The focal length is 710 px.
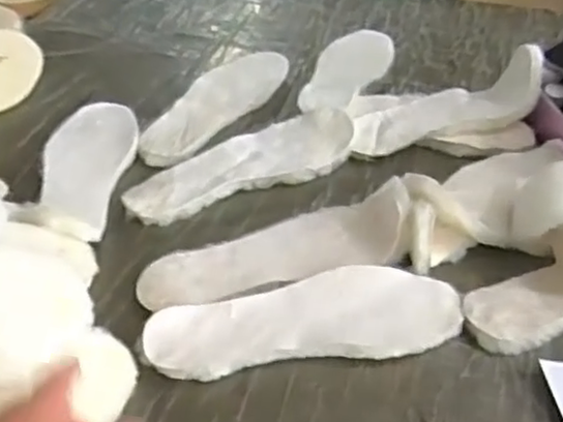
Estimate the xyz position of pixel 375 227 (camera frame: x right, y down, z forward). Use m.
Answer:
(0.091, 0.016, 0.685)

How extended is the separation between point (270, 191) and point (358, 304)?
203 millimetres

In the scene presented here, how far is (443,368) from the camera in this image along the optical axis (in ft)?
1.945

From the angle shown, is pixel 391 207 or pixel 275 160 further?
pixel 275 160

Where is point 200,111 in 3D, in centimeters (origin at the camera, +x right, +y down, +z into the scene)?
(-9.8, -12.1, 86.9)

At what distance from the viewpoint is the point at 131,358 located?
57.3 cm

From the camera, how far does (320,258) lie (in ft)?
2.237

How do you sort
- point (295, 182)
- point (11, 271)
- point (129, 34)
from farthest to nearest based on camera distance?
point (129, 34) → point (295, 182) → point (11, 271)

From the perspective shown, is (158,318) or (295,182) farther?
(295,182)

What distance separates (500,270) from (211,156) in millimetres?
337

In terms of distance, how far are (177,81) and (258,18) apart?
0.208 meters

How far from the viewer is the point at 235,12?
1.122 m

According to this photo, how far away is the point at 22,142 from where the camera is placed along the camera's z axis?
0.847 metres

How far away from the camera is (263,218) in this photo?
0.762 meters

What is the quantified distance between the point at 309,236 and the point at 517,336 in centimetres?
21.9

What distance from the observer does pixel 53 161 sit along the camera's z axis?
789mm

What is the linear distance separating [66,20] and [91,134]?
33.8cm

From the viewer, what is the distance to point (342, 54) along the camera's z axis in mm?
984

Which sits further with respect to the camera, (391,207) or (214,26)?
(214,26)

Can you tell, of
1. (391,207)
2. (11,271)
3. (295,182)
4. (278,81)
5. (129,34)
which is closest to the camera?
(11,271)

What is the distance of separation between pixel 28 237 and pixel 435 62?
63.6 centimetres

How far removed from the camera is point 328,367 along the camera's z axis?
59.2 centimetres

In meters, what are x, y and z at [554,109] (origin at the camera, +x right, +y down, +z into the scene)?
(0.314, -0.117, 0.805)
